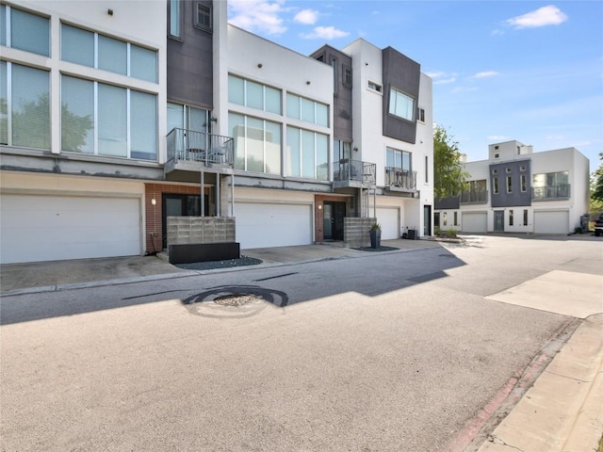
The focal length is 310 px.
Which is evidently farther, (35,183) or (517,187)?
(517,187)

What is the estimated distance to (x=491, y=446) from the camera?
238cm

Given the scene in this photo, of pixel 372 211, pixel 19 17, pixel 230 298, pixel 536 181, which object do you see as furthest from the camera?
pixel 536 181

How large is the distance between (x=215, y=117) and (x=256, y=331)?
37.2ft

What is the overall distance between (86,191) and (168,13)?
795 centimetres

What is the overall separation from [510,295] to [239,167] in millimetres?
11463

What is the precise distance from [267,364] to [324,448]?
1.43 m

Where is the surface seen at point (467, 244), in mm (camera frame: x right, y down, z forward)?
(10194, 1126, 19094)

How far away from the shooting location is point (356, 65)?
19.7m

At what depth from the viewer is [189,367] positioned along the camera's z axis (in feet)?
11.7

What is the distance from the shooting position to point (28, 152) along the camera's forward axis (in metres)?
9.75

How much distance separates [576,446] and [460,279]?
6.48 metres

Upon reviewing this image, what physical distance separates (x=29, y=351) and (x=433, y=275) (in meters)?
8.85

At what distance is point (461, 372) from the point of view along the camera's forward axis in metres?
3.51

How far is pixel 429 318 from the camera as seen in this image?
208 inches

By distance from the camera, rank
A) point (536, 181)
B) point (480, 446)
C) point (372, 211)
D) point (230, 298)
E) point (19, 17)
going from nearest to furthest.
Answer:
point (480, 446), point (230, 298), point (19, 17), point (372, 211), point (536, 181)

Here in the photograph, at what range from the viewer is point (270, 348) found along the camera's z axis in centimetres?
406

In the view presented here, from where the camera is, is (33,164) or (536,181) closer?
(33,164)

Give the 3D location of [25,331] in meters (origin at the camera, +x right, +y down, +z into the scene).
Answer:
(-4.08, 1.57, 4.61)

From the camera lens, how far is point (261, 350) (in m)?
4.00

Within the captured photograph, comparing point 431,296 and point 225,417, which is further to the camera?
point 431,296

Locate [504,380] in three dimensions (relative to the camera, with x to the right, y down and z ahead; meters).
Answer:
(2.19, 1.67, 3.36)

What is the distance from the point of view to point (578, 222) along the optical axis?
30.2 meters
